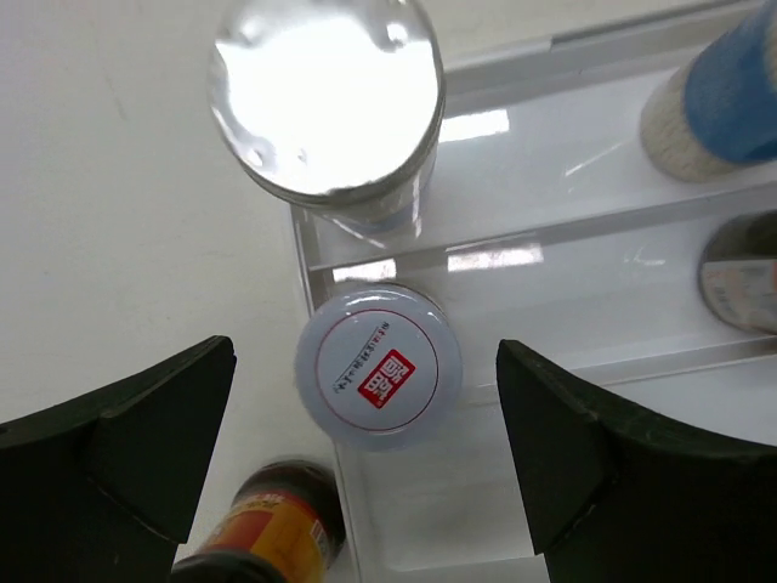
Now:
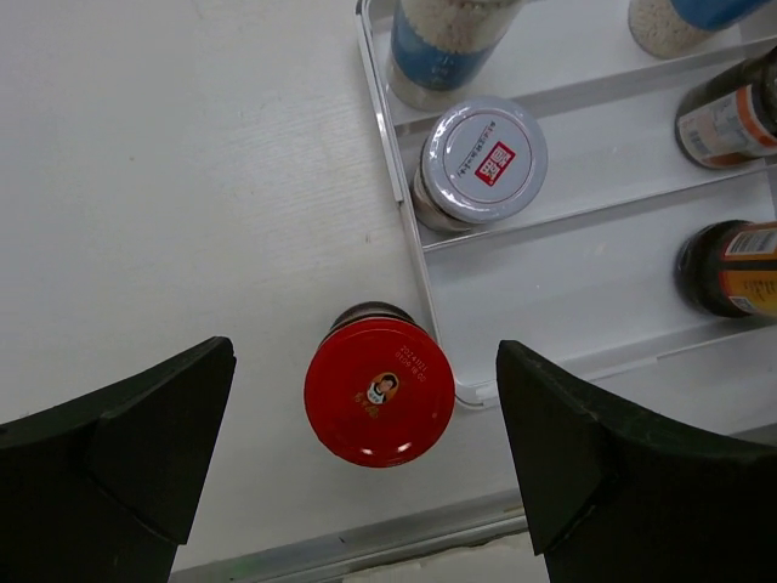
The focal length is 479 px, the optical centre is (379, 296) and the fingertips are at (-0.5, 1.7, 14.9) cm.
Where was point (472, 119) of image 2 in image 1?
[358, 318]
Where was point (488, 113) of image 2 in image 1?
[381, 310]
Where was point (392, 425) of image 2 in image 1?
out of view
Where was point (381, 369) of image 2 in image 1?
out of view
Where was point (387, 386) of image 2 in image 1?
out of view
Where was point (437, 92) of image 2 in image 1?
[376, 234]
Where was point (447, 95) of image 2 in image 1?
[388, 232]
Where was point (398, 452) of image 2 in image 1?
out of view
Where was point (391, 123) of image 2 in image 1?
[308, 283]
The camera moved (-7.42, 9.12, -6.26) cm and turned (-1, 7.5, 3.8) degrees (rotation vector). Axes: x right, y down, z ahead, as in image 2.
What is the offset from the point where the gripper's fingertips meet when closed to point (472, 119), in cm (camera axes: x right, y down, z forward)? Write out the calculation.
Match in image 1: (358, 318)
Lens distortion: small
With the camera's turn undone = (358, 318) rotated by (1, -7.5, -3.8) degrees = (296, 313)
Disparity in y = 313 - 119 = 194 px
Pixels from centre = 313 - 296 = 17 px
Depth = (focal length * move down - pixels from centre * move ahead) / disparity = (479 * 9.12 - 17 * (-6.26)) / 194 = (4368.48 - (-106.42)) / 194 = 4474.9 / 194 = 23.1 cm
Right of the camera = (x - centre x) * depth / focal length = (472 - 379) * 23.1 / 479 = 4.5 cm
Down from the camera = (y - centre y) * depth / focal length = (119 - 296) * 23.1 / 479 = -8.5 cm
Offset = (right, down, depth) - fingertips = (4.5, -8.5, 23.1) - (-0.5, 1.7, 14.9) = (5.0, -10.2, 8.2) cm
Would the fingertips close on that exact spot? no
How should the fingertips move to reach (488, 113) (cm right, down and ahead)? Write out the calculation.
Match in image 1: (381, 310)
Lens distortion: small
With the camera's turn undone = (381, 310) rotated by (1, -7.5, -3.8) degrees = (319, 304)
Disparity in y = 304 - 113 = 191 px
Pixels from centre = 304 - 296 = 8 px
Depth = (focal length * move down - pixels from centre * move ahead) / disparity = (479 * 9.12 - 8 * (-6.26)) / 191 = (4368.48 - (-50.08)) / 191 = 4418.56 / 191 = 23.1 cm
Right of the camera = (x - centre x) * depth / focal length = (488 - 379) * 23.1 / 479 = 5.3 cm
Down from the camera = (y - centre y) * depth / focal length = (113 - 296) * 23.1 / 479 = -8.8 cm
Offset = (right, down, depth) - fingertips = (5.3, -8.8, 23.1) - (-0.5, 1.7, 14.9) = (5.8, -10.5, 8.2) cm
Would the fingertips close on that exact spot? no
